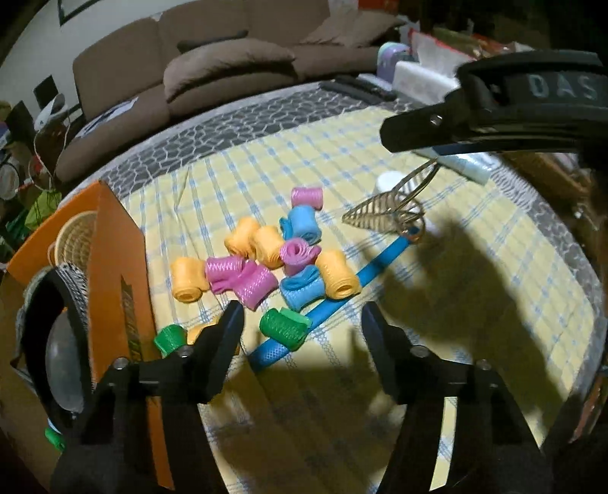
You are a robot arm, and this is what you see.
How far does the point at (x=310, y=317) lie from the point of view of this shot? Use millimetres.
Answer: 169 millimetres
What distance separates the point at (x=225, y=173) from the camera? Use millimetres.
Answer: 280 millimetres
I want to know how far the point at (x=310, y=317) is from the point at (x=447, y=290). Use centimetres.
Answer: 11.9 centimetres
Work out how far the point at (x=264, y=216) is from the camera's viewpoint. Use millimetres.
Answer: 234 millimetres
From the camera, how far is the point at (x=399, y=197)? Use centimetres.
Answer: 19.0 centimetres
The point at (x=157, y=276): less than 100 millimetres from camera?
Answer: no
